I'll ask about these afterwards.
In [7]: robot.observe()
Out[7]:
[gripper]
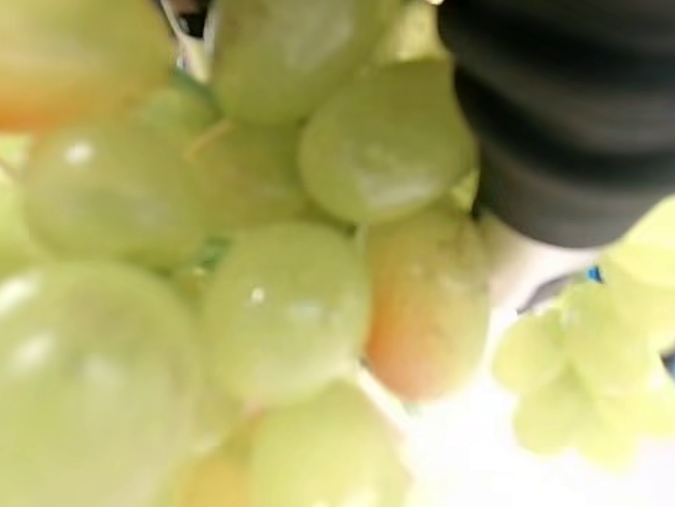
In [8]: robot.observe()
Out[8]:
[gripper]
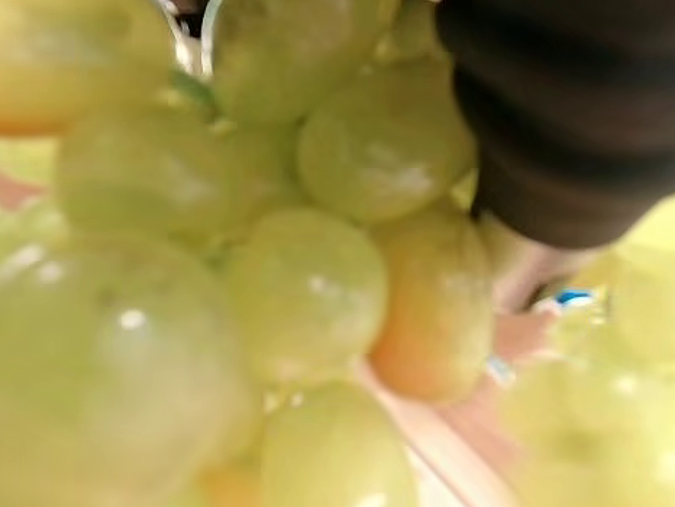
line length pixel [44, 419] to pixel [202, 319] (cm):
2.1
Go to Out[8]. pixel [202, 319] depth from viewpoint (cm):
6.4
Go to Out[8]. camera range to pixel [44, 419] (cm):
5.4
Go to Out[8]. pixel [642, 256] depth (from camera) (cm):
12.0
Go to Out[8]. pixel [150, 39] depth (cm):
7.3
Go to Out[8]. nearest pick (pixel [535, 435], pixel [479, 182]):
pixel [479, 182]
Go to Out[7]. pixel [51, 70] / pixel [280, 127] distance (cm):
3.3
